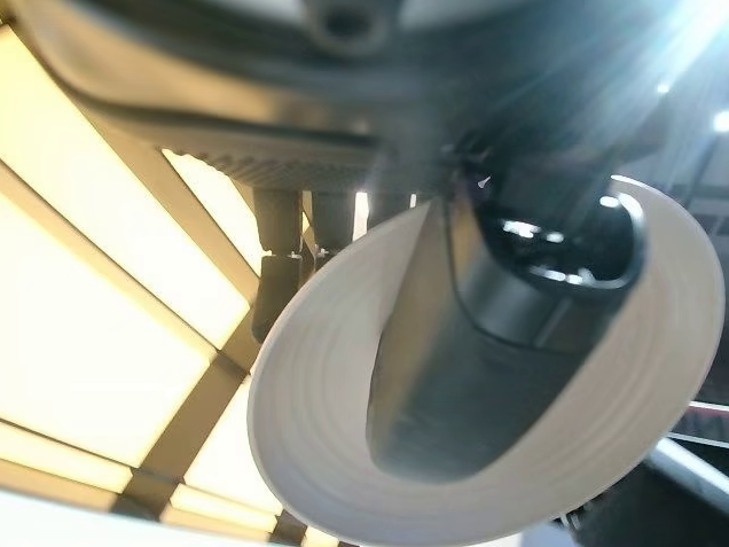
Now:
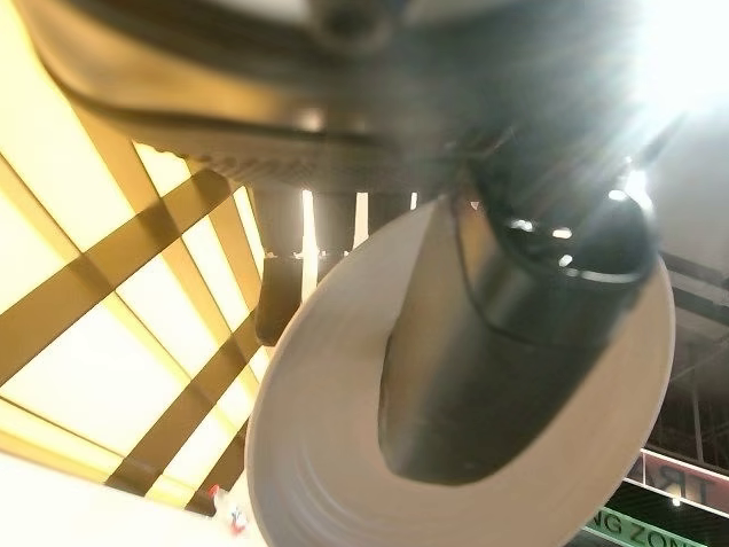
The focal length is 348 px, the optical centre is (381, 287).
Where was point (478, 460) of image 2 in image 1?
on the gripper
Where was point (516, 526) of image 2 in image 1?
out of view
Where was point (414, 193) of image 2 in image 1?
on the gripper
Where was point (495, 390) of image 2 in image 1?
on the gripper
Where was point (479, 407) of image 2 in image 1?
on the gripper
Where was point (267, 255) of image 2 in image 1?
on the gripper
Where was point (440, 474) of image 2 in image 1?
on the gripper
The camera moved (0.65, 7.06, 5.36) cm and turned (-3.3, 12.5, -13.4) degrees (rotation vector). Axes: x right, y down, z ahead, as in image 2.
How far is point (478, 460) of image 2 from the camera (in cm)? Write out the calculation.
Match in image 1: it moves with the camera, so can't triangulate
Depth by eye ≈ 9.2 cm
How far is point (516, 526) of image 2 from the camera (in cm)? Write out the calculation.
Match in image 1: out of view, so can't triangulate
Depth by eye ≈ 15.1 cm
